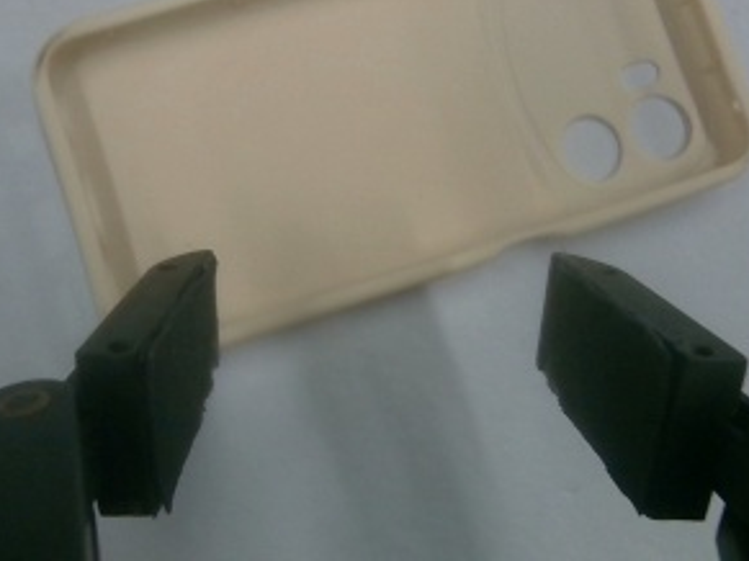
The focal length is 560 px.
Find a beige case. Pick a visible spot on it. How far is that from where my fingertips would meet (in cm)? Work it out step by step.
Where the fingertips would meet: at (372, 284), depth ≈ 11.2 cm
Beige case: at (323, 119), depth ≈ 14.3 cm
Ahead = object depth - fingertip depth = 14.3 - 11.2 = 3.1 cm
Right of the fingertips ≈ -1.0 cm
Down from the fingertips ≈ -4.0 cm
Total distance = sqrt(ahead^2 + right^2 + down^2) = sqrt(3.1^2 + (-1.0)^2 + (-4.0)^2) = 5.2 cm
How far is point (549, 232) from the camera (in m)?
0.14
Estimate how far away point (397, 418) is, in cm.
13.7
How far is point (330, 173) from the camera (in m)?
0.14
